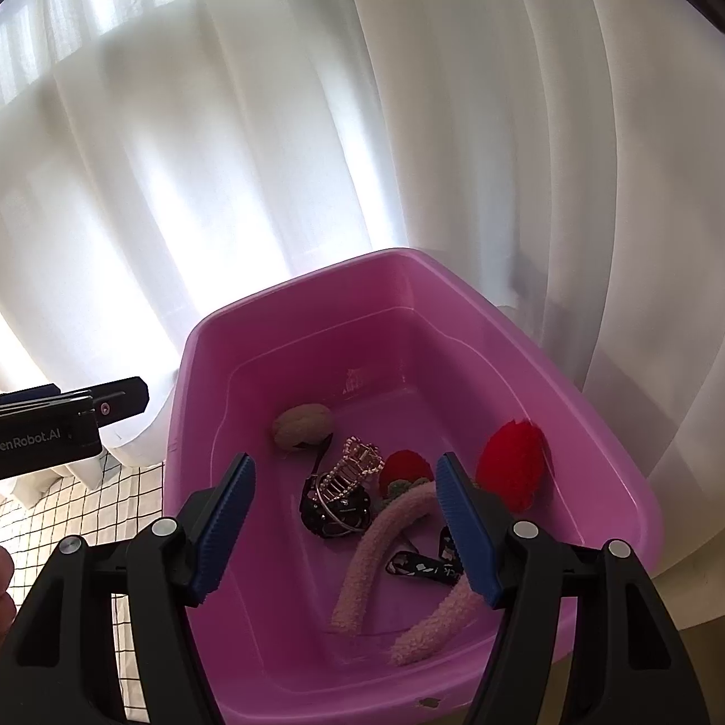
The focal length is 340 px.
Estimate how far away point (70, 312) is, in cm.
31.7
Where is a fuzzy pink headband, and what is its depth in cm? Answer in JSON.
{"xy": [372, 546], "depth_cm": 24.2}
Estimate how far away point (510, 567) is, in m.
0.064
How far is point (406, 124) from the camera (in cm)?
26.1
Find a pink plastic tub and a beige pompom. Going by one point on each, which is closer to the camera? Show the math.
Pink plastic tub: pixel (613, 449), depth ≈ 13.0 cm
Beige pompom: pixel (302, 424), depth ≈ 34.1 cm
Comparison: 13.0 < 34.1
Answer: pink plastic tub
